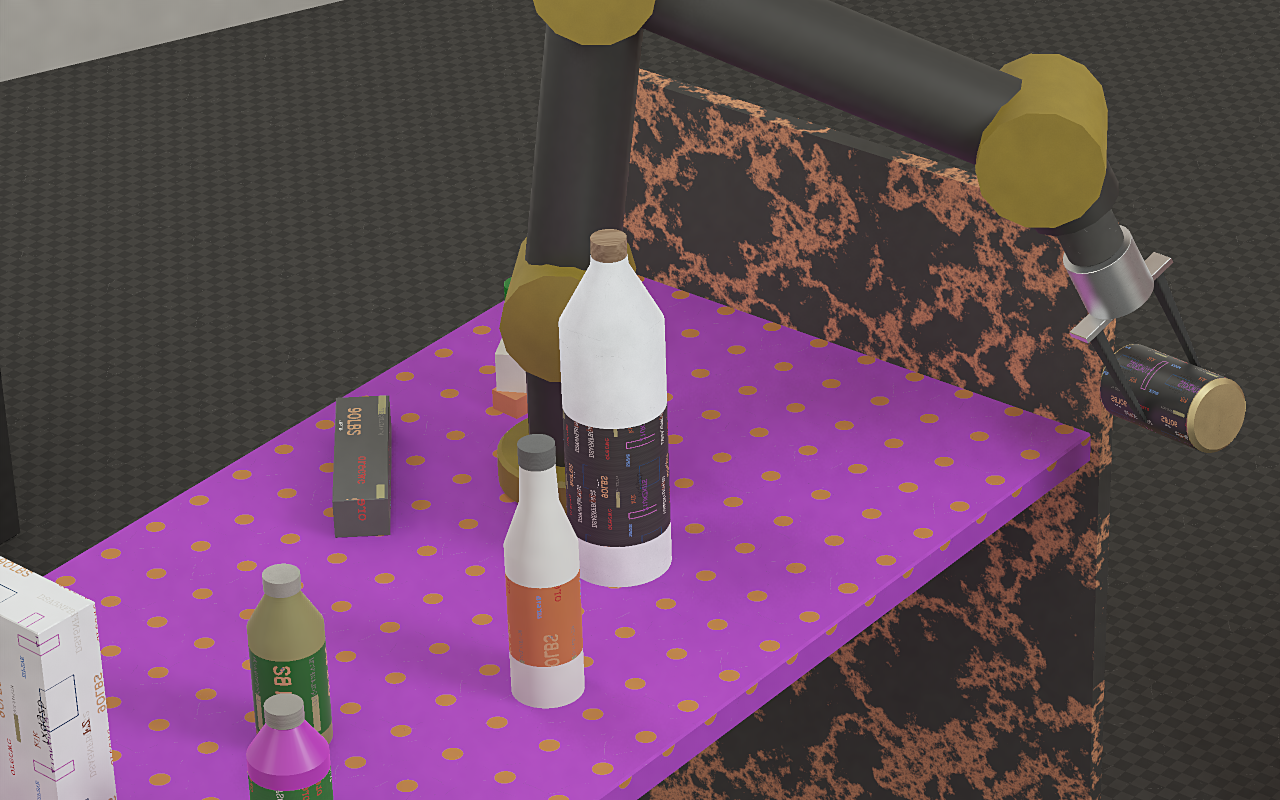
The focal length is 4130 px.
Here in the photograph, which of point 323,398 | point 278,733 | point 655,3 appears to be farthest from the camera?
point 323,398

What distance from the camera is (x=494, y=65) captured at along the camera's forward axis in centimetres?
606.6

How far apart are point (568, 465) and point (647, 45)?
2.709 metres

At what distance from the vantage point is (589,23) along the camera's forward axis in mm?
3369

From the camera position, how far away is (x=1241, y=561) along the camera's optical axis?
481.9cm

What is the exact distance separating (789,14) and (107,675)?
78.0 cm

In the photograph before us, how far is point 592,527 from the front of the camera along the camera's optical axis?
11.390ft

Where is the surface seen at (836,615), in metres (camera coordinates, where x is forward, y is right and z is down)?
(3.446, 0.164, 0.180)

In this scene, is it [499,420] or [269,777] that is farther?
[499,420]

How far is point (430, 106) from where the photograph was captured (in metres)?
5.951

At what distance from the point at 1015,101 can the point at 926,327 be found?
1.521 ft

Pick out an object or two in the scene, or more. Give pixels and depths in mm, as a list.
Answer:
- bottle (288, 755): 3097 mm

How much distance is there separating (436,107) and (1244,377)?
1354 millimetres

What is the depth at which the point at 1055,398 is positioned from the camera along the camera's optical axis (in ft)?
12.154

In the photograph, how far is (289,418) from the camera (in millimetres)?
5177

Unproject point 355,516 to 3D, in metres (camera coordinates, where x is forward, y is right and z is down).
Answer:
(3.567, -0.246, 0.101)

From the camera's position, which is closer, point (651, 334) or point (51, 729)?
point (51, 729)

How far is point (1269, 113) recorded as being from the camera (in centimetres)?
585.0
